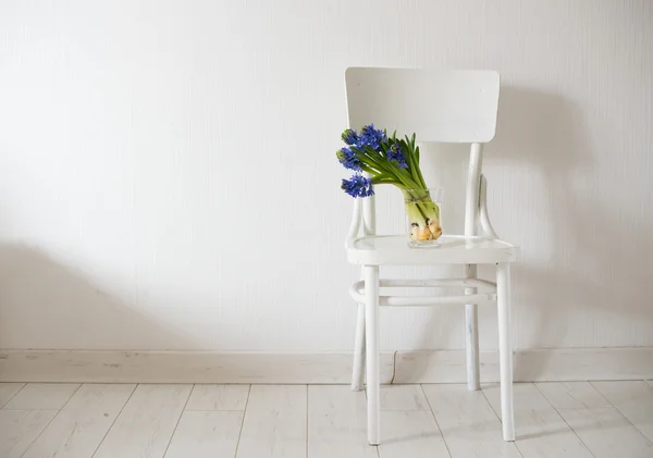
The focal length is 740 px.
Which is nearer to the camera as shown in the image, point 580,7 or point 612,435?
point 612,435

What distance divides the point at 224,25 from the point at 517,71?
0.71 metres

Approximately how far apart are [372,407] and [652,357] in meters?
0.82

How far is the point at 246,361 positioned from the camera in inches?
70.4

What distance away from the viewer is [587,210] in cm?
180

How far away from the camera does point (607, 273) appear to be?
182 centimetres

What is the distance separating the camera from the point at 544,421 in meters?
1.54

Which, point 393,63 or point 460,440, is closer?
point 460,440

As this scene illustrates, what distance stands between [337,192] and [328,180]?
4cm

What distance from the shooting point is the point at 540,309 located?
182 cm

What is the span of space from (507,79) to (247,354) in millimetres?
913

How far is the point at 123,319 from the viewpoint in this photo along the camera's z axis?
70.9 inches

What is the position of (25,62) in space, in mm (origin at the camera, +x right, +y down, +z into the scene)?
(-715, -396, 1748)

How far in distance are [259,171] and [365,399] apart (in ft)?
1.94

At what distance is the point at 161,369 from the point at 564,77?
1.20 metres

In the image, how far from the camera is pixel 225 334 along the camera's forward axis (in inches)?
70.9

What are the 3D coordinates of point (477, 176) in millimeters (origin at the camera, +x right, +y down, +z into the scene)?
(341, -118, 1662)

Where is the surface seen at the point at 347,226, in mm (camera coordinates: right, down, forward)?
(51, -5, 1779)

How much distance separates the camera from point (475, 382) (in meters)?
1.74

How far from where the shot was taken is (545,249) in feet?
5.93
